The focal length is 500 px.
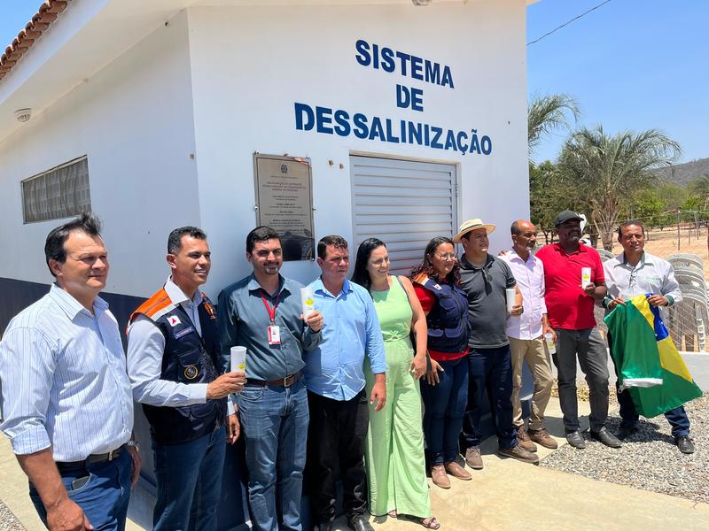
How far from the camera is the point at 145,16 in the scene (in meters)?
3.25

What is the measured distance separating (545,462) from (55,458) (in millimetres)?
3954

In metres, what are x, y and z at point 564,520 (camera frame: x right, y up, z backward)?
(1.48, -1.80, -3.54)

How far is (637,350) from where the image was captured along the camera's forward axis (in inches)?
185

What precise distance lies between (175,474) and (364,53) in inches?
138

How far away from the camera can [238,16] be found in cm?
343

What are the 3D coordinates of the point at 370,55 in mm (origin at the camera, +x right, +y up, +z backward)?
(134, 1815, -4328)

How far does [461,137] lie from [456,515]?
3521 mm

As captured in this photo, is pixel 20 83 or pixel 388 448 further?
pixel 20 83

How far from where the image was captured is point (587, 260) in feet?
15.5

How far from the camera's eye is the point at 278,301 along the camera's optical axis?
10.0 ft

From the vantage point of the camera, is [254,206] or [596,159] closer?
[254,206]

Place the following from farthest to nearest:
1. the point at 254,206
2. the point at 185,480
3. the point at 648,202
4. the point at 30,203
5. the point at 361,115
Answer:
1. the point at 648,202
2. the point at 30,203
3. the point at 361,115
4. the point at 254,206
5. the point at 185,480

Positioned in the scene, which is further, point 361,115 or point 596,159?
point 596,159

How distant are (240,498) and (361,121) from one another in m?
2.99

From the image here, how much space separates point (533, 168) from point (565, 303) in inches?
672

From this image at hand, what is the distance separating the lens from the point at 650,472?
4.23m

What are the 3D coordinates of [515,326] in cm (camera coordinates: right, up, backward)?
(147, -56, -459)

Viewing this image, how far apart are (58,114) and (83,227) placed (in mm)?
3735

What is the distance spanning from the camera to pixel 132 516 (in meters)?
3.82

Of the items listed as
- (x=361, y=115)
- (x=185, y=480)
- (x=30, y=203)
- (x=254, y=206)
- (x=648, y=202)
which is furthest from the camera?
(x=648, y=202)

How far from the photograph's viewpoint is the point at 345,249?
11.2ft

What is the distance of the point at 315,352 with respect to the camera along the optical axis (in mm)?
3289
